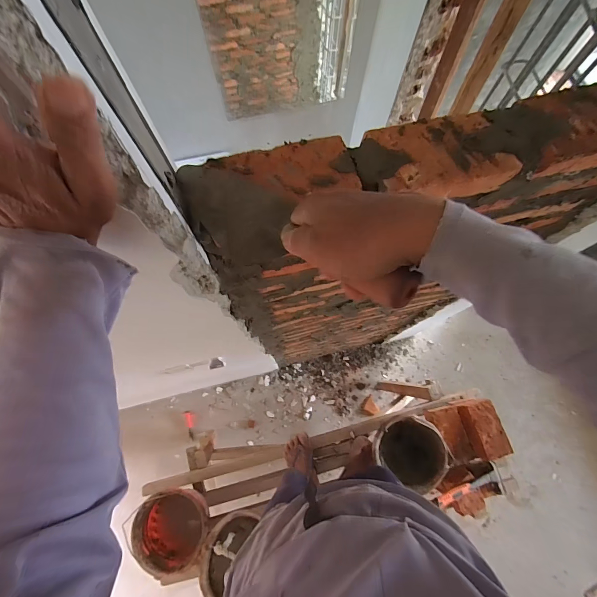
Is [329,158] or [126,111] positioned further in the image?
[329,158]

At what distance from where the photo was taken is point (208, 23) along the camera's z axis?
197.5 cm

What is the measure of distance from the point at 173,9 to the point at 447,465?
1.881m

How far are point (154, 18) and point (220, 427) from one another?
6.629 ft

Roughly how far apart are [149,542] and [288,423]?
41.29 inches

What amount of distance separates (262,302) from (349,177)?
0.348m

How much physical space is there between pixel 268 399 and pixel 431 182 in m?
1.865

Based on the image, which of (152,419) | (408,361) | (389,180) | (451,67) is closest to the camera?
(389,180)

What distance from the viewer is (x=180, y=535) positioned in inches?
44.71

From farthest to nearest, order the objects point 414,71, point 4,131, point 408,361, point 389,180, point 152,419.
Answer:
point 408,361 → point 152,419 → point 414,71 → point 389,180 → point 4,131

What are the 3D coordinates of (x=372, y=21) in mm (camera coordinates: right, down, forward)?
(293, -1103, 1265)

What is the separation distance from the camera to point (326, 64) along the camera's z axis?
2134 mm

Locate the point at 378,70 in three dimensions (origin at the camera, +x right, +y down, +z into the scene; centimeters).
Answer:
(35.2, -100.5, 140.3)

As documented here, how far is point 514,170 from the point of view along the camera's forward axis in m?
0.403

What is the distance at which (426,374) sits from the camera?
2.085m

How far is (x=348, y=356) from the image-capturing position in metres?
2.112

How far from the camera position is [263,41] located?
2.150 metres

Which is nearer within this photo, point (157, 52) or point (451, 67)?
point (451, 67)

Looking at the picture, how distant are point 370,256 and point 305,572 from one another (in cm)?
26.6

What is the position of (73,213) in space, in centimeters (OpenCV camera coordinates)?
(-12.6, -4.8, 17.9)

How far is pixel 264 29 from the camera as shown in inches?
81.91

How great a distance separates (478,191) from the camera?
1.404 feet
